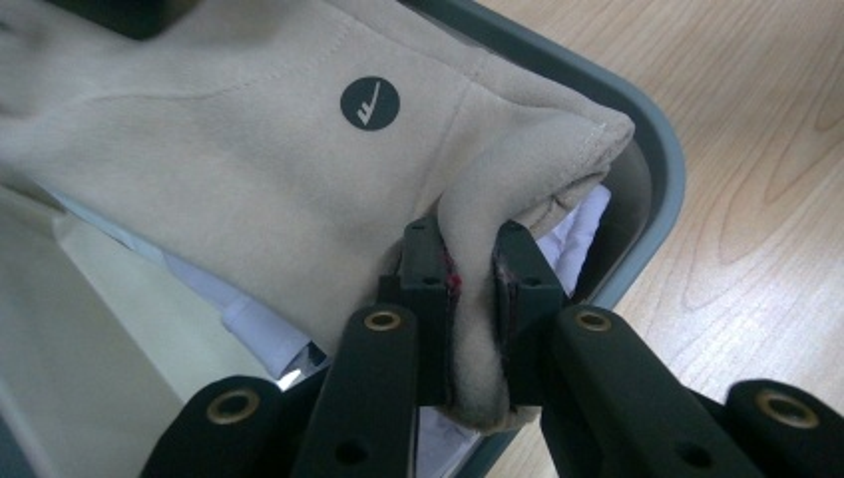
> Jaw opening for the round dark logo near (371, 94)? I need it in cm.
1.6 centimeters
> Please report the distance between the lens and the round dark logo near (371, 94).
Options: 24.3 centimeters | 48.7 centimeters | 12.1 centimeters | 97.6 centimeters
12.1 centimeters
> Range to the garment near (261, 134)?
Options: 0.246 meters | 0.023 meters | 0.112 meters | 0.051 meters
0.112 meters
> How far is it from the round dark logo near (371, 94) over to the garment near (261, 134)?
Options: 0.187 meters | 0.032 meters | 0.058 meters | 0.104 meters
0.032 meters
